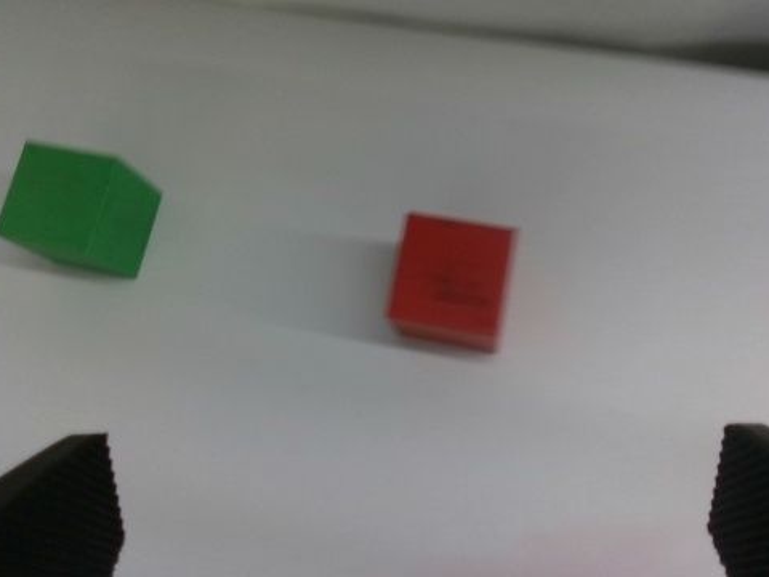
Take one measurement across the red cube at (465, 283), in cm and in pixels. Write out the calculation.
Real size ≈ 4.8 cm
Edge pixels: (397, 270), (505, 291)
Apparent size = √((505 − 397)² + (291 − 270)²) = 110 px
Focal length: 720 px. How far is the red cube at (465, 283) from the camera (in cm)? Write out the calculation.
Depth = focal length × real size ÷ apparent size = 720 × 4.8 ÷ 110 = 31.4 cm
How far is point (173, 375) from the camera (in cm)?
37.6
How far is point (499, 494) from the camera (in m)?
0.34
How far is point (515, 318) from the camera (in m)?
0.36
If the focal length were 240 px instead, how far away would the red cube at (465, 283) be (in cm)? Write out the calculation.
Depth = focal length × real size ÷ apparent size = 240 × 4.8 ÷ 110 = 10.5 cm
